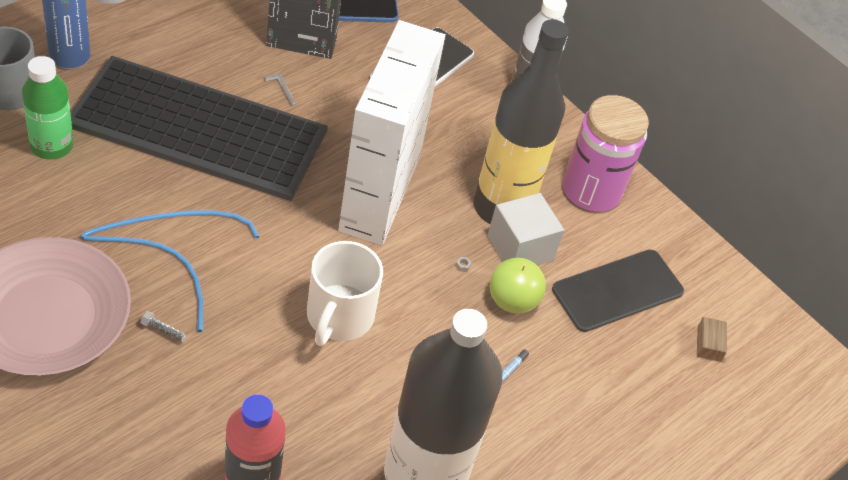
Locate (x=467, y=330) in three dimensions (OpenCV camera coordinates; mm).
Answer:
(38, 79, 1100)

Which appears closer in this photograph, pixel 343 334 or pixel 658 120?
pixel 343 334

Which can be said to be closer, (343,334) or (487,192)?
(343,334)

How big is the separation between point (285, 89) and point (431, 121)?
197 millimetres

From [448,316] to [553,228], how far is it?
16.5 centimetres

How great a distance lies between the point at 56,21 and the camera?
158.2 centimetres

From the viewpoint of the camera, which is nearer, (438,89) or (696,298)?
(696,298)

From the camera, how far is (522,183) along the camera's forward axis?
1520mm

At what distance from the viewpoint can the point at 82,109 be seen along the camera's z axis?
1588mm

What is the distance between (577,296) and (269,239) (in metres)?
0.377

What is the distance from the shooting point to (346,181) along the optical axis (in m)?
1.473

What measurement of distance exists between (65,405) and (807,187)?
3.351 feet

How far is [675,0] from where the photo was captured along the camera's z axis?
1.779 meters

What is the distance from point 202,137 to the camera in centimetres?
158.7

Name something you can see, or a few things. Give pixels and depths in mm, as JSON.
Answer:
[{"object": "plate", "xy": [58, 305], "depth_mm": 1420}, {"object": "phone", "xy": [617, 290], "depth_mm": 1540}]

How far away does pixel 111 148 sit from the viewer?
1.577m

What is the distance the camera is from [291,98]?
1.665m

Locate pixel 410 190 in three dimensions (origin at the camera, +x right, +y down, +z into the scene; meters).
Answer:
(-0.017, -0.063, 1.603)
